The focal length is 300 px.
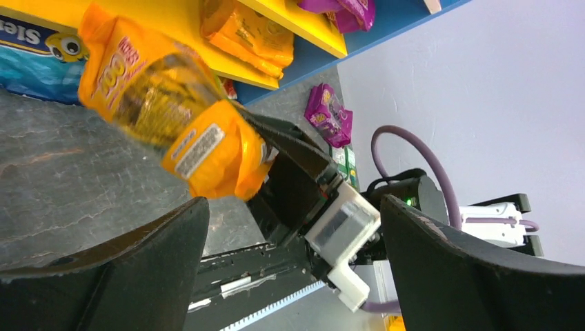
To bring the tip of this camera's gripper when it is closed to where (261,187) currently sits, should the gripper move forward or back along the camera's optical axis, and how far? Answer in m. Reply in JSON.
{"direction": "forward", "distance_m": 0.121}

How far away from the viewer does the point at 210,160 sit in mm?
217

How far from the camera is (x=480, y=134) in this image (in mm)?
842

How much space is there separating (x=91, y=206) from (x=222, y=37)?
269mm

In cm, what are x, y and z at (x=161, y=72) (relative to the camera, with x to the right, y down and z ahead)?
(-9.7, -6.7, 21.2)

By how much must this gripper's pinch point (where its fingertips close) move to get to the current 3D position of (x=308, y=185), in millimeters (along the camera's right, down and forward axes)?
(12, -2, 102)

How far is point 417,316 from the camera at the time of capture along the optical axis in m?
0.104

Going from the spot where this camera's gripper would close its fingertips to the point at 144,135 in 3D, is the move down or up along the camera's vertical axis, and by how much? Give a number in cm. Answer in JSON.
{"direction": "up", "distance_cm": 4.1}

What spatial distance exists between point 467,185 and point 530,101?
0.882 ft

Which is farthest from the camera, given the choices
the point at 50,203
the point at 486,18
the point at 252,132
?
the point at 486,18

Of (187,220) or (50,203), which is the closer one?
(187,220)

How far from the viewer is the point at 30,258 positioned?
0.318m

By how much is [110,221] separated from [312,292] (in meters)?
0.459

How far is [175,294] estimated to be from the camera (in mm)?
108

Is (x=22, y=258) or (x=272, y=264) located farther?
(x=272, y=264)

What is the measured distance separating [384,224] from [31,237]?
0.380 metres

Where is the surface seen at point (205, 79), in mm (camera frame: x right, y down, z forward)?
(-72, -68, 232)

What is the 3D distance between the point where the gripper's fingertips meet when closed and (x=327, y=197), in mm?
100

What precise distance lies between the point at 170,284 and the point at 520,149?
0.938 meters

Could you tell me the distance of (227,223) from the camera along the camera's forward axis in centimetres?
53.7

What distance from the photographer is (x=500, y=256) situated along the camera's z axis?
0.244 ft

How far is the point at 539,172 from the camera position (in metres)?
0.760

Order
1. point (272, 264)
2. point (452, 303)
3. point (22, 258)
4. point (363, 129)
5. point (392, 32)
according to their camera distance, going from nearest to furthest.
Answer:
point (452, 303) < point (22, 258) < point (392, 32) < point (272, 264) < point (363, 129)

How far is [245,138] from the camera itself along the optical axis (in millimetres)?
222

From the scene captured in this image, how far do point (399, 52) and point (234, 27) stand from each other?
2.570ft

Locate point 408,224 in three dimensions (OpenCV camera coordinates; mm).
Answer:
(42, 22, 111)
